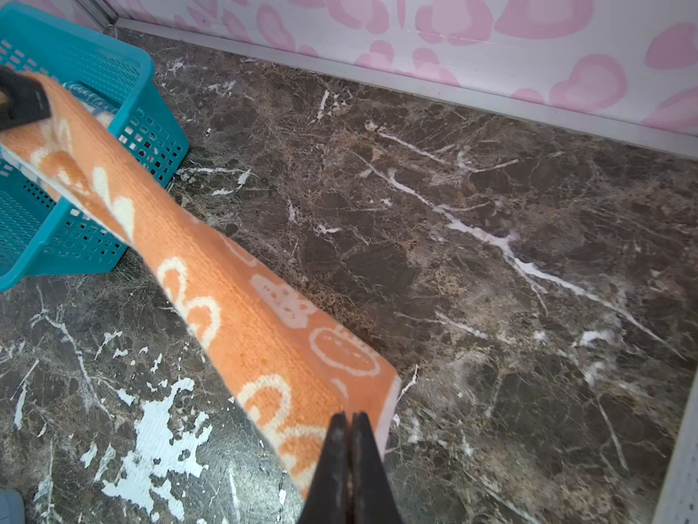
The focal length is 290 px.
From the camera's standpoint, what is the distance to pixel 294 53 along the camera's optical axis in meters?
0.414

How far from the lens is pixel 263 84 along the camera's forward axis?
1.296ft

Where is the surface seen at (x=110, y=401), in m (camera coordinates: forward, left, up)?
(0.334, 0.274, -0.149)

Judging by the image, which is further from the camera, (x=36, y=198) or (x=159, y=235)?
(x=36, y=198)

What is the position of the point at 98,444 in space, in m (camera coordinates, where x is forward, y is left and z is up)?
(0.324, 0.278, -0.190)

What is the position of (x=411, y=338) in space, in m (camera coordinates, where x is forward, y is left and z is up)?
(0.272, -0.057, -0.066)

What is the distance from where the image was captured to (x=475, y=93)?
321 mm

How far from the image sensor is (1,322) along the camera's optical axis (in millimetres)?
406

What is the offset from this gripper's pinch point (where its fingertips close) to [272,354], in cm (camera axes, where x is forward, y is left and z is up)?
(1.3, 2.7, 1.9)

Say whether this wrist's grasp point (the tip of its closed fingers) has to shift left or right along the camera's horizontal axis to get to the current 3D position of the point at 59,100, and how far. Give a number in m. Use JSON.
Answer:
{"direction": "left", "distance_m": 0.154}

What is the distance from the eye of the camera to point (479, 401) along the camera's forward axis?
0.247 metres

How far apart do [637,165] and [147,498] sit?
553 mm

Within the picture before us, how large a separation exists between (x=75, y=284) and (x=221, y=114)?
11.34 inches

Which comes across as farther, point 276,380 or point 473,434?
point 473,434

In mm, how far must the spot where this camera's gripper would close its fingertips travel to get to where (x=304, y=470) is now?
19

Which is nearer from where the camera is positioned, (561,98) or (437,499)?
(437,499)

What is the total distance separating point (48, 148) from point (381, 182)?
10.05 inches

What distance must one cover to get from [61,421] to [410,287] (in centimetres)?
43.1

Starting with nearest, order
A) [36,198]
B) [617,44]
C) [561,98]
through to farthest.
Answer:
[617,44] < [561,98] < [36,198]

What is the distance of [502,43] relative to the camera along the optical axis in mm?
280

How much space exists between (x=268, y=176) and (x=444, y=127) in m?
0.207

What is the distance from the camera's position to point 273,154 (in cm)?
36.2

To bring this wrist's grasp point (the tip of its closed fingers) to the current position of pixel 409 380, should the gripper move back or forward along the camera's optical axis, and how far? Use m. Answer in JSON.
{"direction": "forward", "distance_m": 0.169}

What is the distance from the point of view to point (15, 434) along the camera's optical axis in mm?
355

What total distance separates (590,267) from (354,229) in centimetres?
21.2

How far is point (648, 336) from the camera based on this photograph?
0.230 meters

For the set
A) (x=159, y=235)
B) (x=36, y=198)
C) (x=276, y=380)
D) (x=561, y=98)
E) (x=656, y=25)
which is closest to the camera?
(x=276, y=380)
